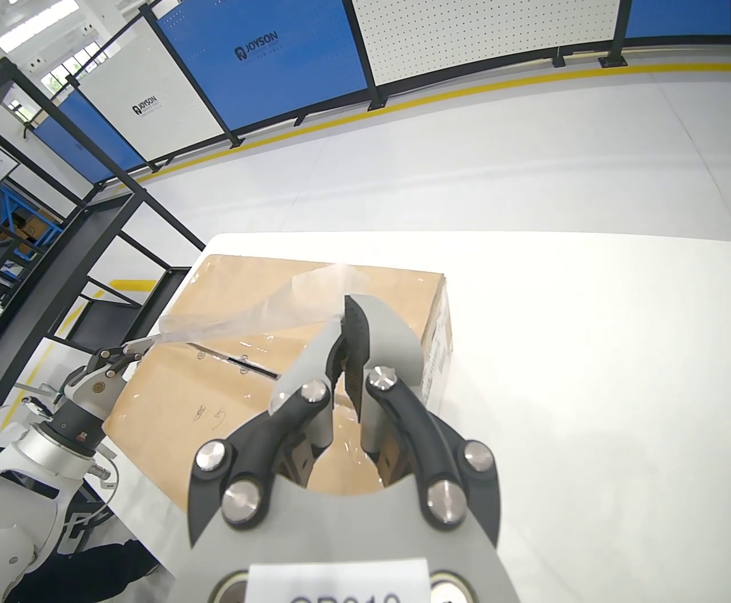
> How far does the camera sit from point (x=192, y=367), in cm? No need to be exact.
Looking through the camera, point (x=192, y=367) is about 27 centimetres away.
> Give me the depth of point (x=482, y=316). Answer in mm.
Looking through the camera, point (x=482, y=316) is about 364 millimetres away.
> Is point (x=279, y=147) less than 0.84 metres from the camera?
No.
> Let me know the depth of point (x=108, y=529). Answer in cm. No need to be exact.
Point (x=108, y=529) is at a depth of 114 centimetres.
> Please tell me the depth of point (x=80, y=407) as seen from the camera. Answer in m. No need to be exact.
In camera coordinates, point (x=80, y=407) has a depth of 0.28 metres.
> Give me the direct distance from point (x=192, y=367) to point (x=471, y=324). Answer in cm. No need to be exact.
Point (x=192, y=367) and point (x=471, y=324) are 33 centimetres apart.
